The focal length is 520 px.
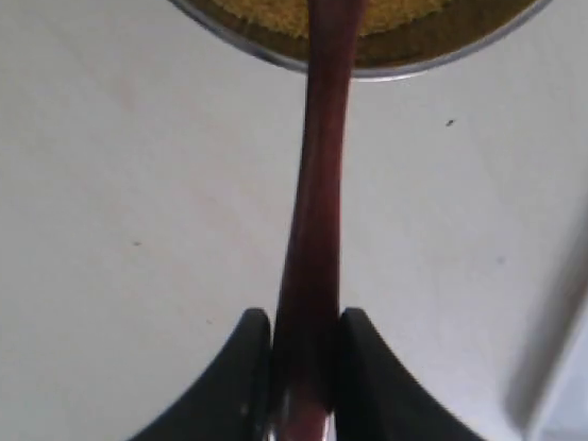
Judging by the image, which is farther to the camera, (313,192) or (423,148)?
(423,148)

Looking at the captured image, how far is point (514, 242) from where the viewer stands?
24.2 centimetres

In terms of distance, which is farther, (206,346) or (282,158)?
(206,346)

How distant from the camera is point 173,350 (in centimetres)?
23.7

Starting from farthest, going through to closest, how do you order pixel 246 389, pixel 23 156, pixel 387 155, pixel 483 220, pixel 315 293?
pixel 483 220 > pixel 387 155 > pixel 23 156 > pixel 315 293 > pixel 246 389

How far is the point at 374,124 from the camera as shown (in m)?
0.206

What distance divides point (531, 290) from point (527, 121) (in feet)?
0.285

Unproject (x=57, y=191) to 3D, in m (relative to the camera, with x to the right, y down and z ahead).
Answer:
(-0.087, -0.011, 0.198)

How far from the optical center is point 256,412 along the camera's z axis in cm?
8.2

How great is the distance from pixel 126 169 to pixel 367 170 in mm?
94

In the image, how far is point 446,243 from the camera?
237mm

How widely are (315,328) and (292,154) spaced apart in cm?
11.1

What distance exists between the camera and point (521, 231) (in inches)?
9.46

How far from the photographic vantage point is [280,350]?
0.106 meters

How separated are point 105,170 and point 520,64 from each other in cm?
16.5

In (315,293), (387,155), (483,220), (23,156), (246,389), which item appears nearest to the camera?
(246,389)

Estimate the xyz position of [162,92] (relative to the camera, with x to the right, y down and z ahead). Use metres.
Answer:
(-0.047, -0.045, 0.187)

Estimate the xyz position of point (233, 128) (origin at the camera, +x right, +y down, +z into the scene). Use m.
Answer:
(-0.023, -0.035, 0.197)

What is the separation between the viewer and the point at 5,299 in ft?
0.702

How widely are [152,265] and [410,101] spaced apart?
0.405 feet

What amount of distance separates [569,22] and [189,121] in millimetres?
151

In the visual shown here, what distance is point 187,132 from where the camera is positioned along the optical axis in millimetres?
195

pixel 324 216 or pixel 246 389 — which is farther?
pixel 324 216
